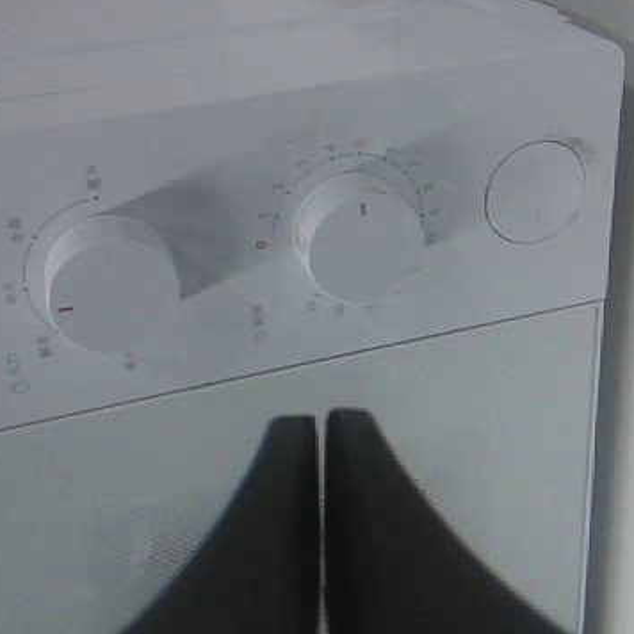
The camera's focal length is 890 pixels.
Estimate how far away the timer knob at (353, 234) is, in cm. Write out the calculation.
Actual size ≈ 3.8 cm
Edge pixels: (312, 192), (398, 279)
Size in the image = √((398 − 312)² + (279 − 192)²) = 122 px
Distance = focal length × actual size / size in the image = 890 × 3.8 / 122 = 27.7 cm
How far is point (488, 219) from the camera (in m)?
0.290
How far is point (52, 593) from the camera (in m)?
0.307
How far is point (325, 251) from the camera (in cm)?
26.1
